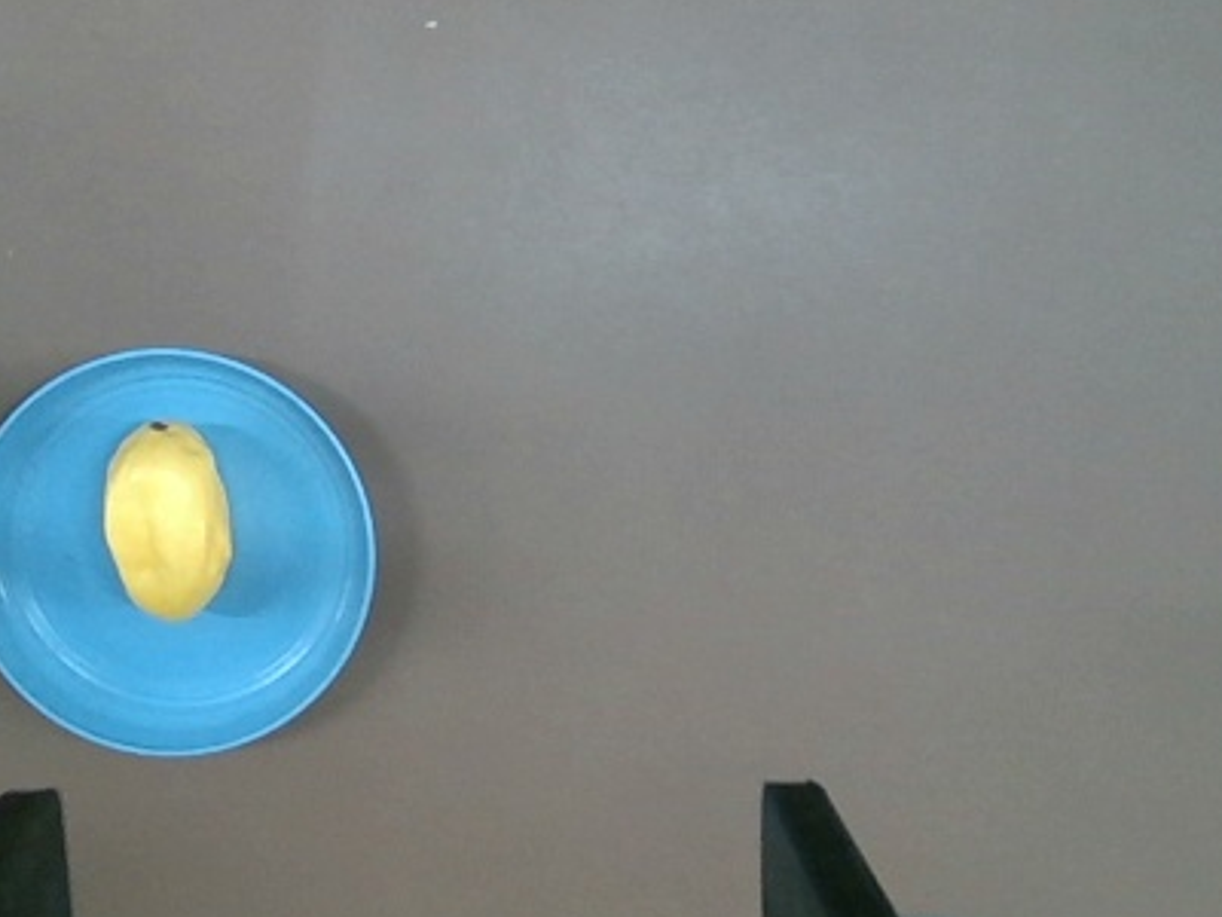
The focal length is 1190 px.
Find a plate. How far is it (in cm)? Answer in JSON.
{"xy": [13, 557], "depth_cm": 57.1}
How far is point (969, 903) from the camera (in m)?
0.61
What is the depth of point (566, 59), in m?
0.57
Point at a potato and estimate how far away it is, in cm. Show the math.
Location: (166, 521)
Opposite edges: (152, 422), (180, 619)
Size in pixels = sqrt((180 - 152)^2 + (619 - 422)^2) = 199 px
Real size ≈ 9.0 cm
Depth = focal length * real size / size in pixels = 1190 * 9.0 / 199 = 53.8 cm
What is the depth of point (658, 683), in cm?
59.7
